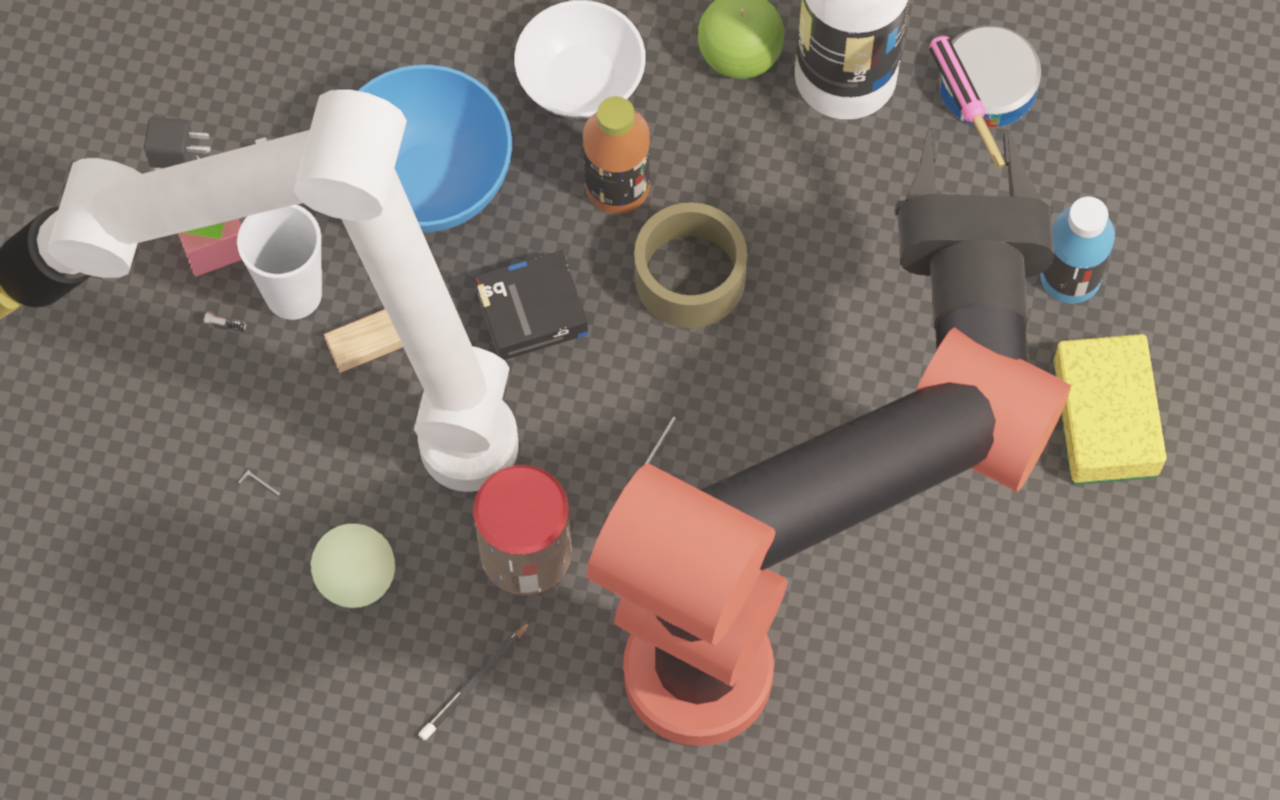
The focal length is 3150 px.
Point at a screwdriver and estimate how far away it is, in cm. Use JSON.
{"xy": [964, 92], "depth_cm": 248.8}
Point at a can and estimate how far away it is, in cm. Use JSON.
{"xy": [996, 73], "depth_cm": 268.3}
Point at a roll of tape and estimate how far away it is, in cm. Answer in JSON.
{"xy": [694, 226], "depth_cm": 264.8}
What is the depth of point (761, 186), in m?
2.684
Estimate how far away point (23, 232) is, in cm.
237.2
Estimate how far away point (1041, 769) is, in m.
2.492
